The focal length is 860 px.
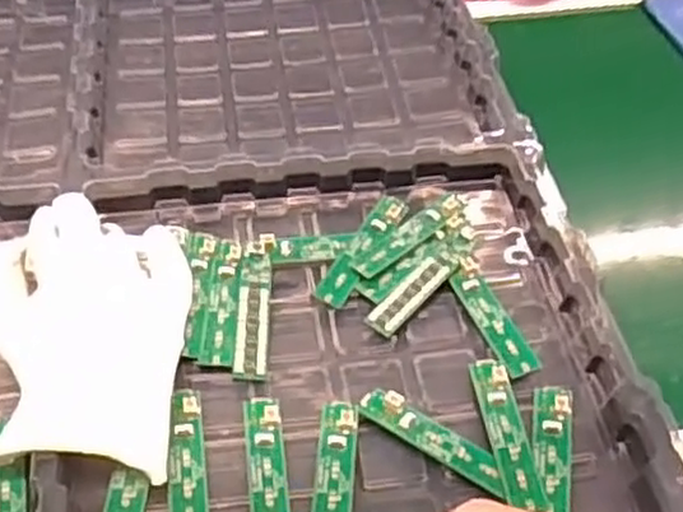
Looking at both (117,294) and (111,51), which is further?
(111,51)

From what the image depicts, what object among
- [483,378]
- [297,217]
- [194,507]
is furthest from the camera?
[297,217]

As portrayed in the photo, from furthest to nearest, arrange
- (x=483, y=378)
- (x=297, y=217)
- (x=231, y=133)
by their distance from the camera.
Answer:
(x=231, y=133) > (x=297, y=217) > (x=483, y=378)

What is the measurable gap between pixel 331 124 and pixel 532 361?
0.22 metres

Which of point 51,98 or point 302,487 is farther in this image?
point 51,98

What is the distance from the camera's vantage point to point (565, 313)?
0.46 m

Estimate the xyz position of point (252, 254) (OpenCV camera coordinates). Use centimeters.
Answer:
(-5.0, -0.1, 48.0)

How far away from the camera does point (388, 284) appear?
0.48 metres

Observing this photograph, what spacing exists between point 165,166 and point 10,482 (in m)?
0.20

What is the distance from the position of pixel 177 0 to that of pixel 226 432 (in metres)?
0.39

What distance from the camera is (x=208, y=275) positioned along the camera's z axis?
473mm

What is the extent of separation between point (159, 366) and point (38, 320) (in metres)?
0.07

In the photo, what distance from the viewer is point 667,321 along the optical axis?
506 millimetres

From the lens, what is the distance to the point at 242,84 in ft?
1.97

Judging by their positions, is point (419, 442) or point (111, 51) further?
point (111, 51)

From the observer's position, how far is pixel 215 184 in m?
0.51

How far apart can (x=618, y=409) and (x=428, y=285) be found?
0.12 metres

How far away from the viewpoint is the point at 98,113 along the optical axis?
0.57 meters

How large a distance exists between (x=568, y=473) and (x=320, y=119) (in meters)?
0.29

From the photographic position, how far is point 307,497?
39.0cm

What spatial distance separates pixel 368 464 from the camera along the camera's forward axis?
0.41 meters

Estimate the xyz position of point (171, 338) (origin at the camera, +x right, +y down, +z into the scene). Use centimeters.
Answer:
(-8.6, 4.2, 43.1)

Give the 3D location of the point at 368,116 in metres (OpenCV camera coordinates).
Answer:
(0.018, -0.095, 0.581)
